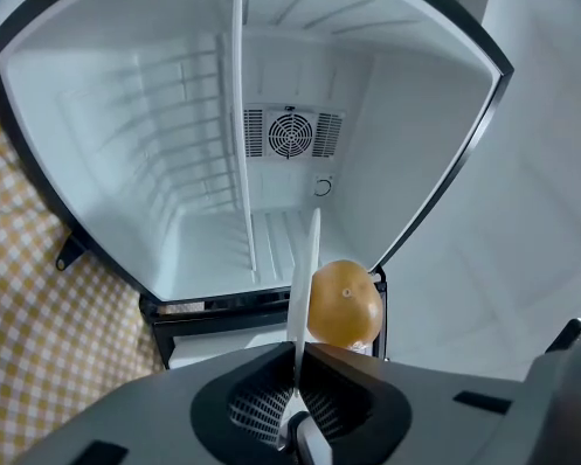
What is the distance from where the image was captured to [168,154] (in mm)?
285

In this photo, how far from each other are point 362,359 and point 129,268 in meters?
0.289

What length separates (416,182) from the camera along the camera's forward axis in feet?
0.704

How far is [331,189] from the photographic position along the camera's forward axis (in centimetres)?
42.8

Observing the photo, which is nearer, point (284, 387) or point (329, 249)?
point (284, 387)

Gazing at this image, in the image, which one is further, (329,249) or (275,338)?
(329,249)

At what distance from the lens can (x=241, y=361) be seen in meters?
0.069

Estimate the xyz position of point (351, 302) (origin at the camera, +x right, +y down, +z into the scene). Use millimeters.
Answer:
(42, 47, 111)

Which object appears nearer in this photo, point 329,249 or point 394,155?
point 394,155

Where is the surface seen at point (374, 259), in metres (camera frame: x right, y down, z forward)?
(0.166, 0.052, 0.324)

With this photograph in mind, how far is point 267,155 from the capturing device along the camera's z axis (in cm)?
33.9

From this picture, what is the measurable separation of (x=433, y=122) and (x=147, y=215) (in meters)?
0.433

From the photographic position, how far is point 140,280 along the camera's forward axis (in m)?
0.215

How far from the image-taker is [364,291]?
0.116 metres

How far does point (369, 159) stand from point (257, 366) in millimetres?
341

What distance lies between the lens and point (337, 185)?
0.414 meters

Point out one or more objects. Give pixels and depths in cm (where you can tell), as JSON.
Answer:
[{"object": "plate", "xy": [303, 287]}, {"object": "bun", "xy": [344, 304], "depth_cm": 11.0}]

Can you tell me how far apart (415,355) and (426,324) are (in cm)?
83.6
